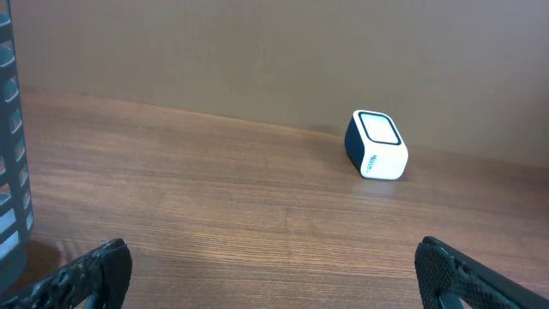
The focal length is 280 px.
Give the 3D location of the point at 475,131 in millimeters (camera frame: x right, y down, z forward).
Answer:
(488, -57, 672)

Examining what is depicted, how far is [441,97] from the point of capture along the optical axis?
2.028 ft

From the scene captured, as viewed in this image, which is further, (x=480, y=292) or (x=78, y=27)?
(x=78, y=27)

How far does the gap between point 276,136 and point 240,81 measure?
0.441 ft

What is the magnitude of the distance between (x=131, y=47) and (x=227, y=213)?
0.39m

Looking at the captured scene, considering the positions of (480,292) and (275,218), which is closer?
(480,292)

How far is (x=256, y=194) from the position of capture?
1.308 feet

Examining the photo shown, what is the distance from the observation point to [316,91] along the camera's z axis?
23.35 inches

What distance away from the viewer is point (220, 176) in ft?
1.37

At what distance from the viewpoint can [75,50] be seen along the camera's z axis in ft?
1.71

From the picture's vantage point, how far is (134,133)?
1.549 feet

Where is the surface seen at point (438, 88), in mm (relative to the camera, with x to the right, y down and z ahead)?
(359, -145, 606)

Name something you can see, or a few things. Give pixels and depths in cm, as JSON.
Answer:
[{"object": "scanner", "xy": [377, 145], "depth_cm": 48.0}]

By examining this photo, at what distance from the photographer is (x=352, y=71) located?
1.885ft

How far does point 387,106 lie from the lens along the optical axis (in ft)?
2.04

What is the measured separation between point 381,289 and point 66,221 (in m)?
0.35

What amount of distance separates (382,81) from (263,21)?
275mm
